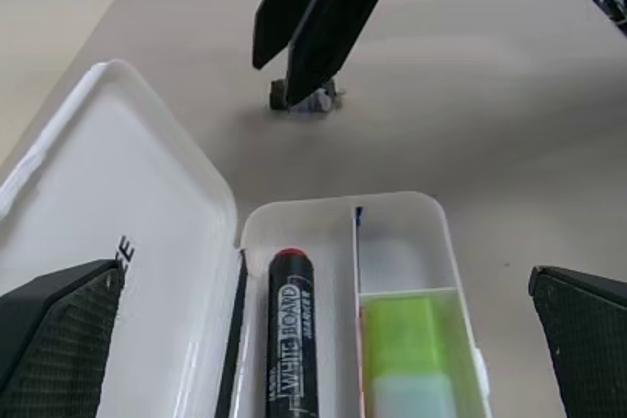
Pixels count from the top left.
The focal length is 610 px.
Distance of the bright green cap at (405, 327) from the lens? 220 mm
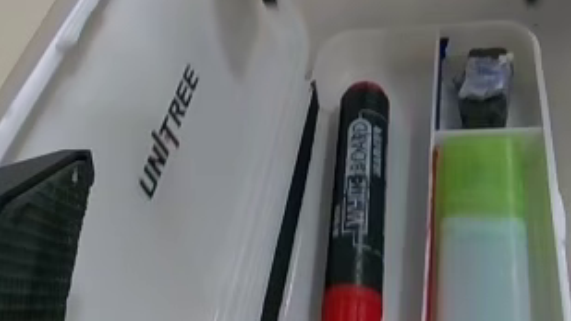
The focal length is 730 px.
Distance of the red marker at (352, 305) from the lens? 204 mm
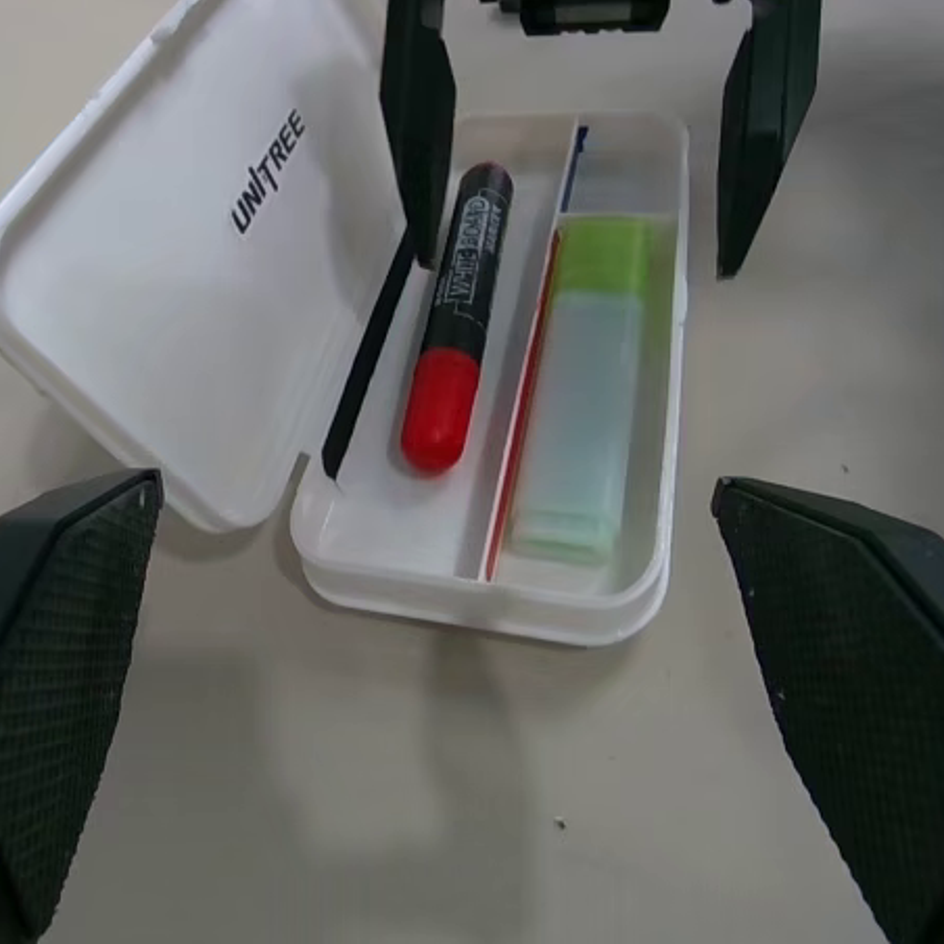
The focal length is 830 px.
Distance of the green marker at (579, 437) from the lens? 211 mm
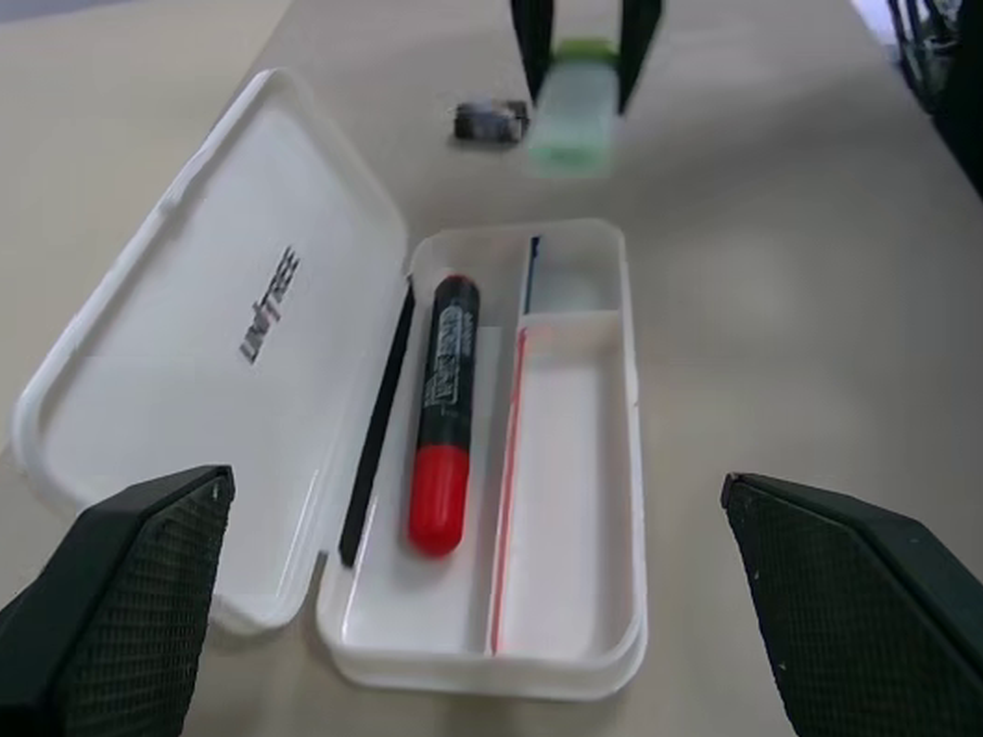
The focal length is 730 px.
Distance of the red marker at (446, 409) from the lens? 236 mm
